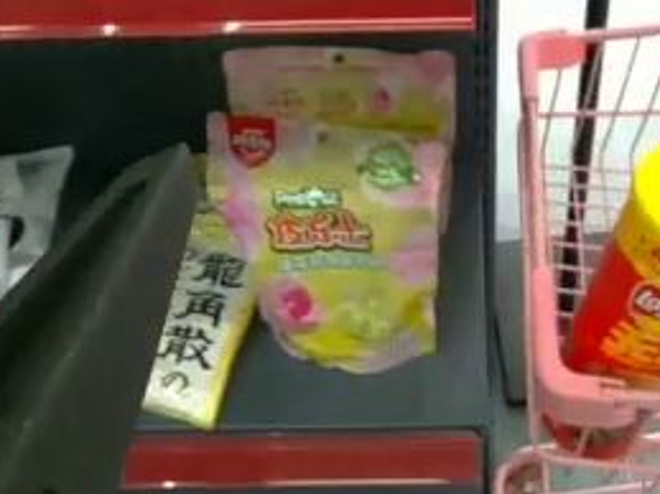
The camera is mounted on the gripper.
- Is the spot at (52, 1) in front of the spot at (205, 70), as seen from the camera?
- yes
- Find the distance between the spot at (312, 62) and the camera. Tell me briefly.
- About 628 millimeters from the camera.
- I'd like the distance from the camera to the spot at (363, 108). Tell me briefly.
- Maybe 637 millimeters.
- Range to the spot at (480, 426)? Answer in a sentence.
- I'd estimate 635 millimeters.
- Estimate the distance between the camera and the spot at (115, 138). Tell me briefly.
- 837 millimeters or so.
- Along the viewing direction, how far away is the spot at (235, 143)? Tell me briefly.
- About 603 millimeters.
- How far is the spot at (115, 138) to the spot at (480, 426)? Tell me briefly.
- Around 449 millimeters.
